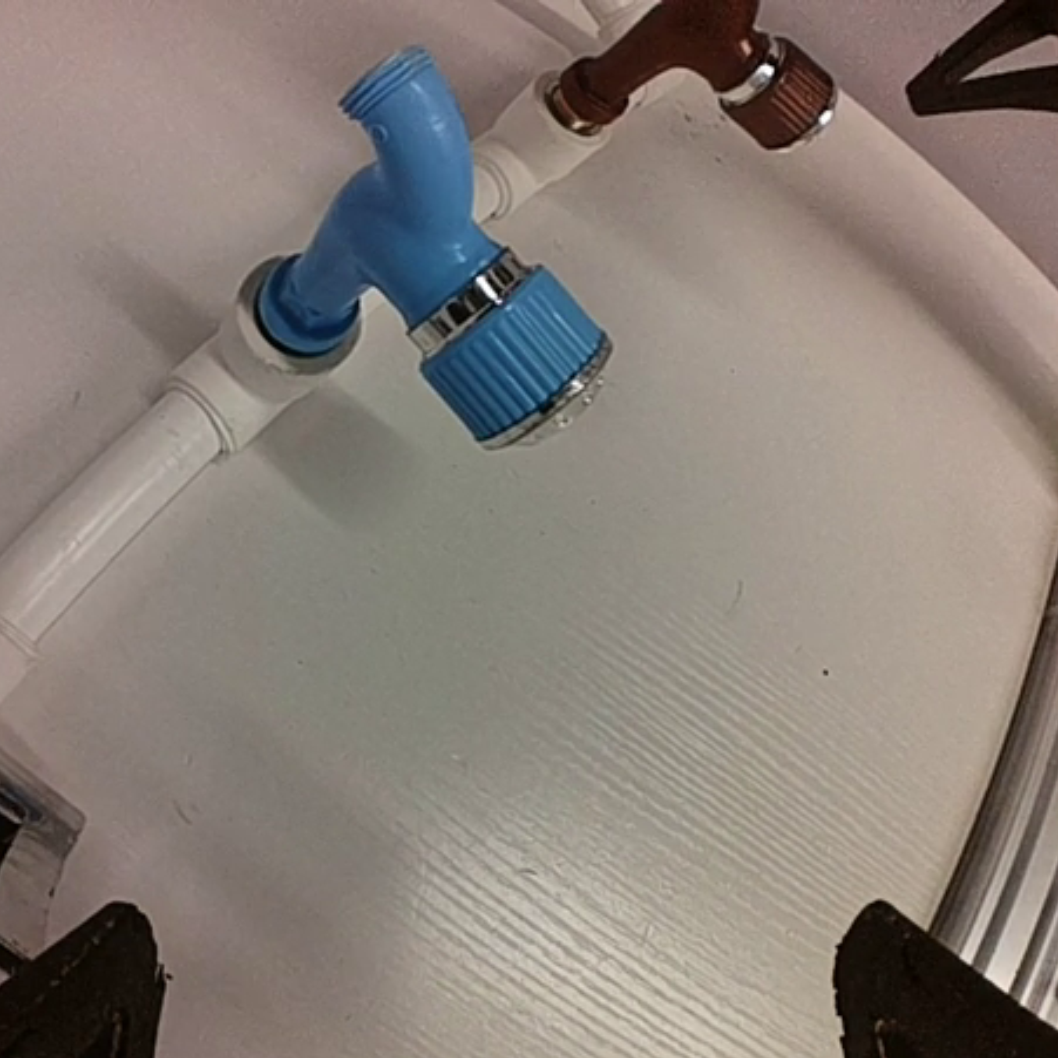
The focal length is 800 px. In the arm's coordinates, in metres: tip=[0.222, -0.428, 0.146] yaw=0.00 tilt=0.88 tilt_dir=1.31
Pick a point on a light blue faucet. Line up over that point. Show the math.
Light blue faucet: at (512, 350)
Spot straight below the gripper: (367, 900)
Offset right in the image ≈ 0.009 m
Offset up in the image ≈ 0.114 m
Image right, in the arm's axes = (cos(yaw), sin(yaw)) = (cos(0.00), sin(0.00)) = (1.000, 0.000)
Image up, in the arm's axes = (-sin(yaw), cos(yaw)) = (0.000, 1.000)
Move = offset right × image right + offset up × image up = 0.009 × (1.000, 0.000) + 0.114 × (0.000, 1.000) = (0.009, 0.114) m
Goal = tip + move = (0.222, -0.428) + (0.009, 0.114) = (0.231, -0.314) m
Length of the move = √(0.009² + 0.114²) = 0.114 m
Already lined up (within 0.02 m)? 0.114 ≥ 0.02, so no
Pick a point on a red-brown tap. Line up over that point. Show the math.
Red-brown tap: at (777, 95)
Spot straight below the gripper: (367, 900)
Offset right in the image ≈ 0.103 m
Offset up in the image ≈ 0.246 m
Image right, in the arm's axes = (cos(yaw), sin(yaw)) = (cos(0.00), sin(0.00)) = (1.000, 0.000)
Image up, in the arm's axes = (-sin(yaw), cos(yaw)) = (0.000, 1.000)
Move = offset right × image right + offset up × image up = 0.103 × (1.000, 0.000) + 0.246 × (0.000, 1.000) = (0.103, 0.246) m
Goal = tip + move = (0.222, -0.428) + (0.103, 0.246) = (0.325, -0.182) m
Length of the move = √(0.103² + 0.246²) = 0.267 m
Already lined up (within 0.02 m)? 0.267 ≥ 0.02, so no
